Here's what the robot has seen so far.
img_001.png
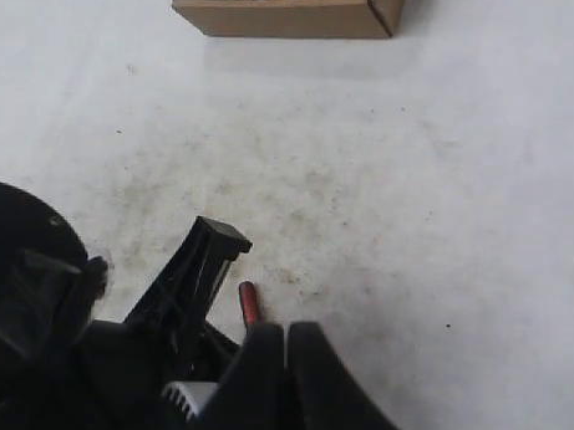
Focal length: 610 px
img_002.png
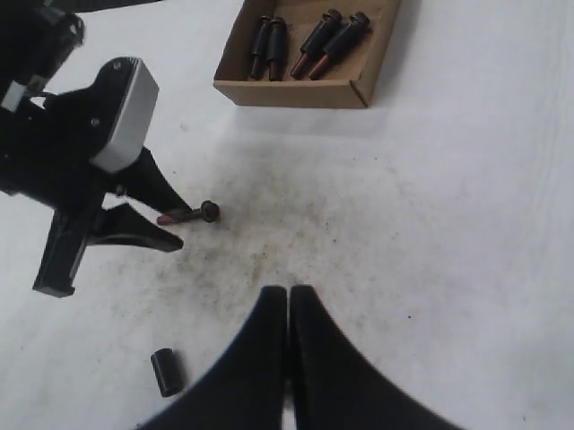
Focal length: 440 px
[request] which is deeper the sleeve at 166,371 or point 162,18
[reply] point 162,18
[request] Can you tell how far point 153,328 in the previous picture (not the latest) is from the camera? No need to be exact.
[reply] 25 cm
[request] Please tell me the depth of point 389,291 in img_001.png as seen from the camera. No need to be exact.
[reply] 32 cm
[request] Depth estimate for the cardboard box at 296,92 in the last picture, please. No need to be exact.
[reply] 39 cm
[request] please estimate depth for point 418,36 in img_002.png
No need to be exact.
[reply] 39 cm
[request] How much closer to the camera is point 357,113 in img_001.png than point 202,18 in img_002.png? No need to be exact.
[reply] 18 cm
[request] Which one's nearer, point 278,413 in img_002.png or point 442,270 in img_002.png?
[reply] point 278,413 in img_002.png
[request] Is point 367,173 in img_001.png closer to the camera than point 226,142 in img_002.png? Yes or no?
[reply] yes
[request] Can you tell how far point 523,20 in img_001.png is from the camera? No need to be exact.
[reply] 34 cm
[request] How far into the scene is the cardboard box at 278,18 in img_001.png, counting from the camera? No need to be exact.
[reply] 38 cm
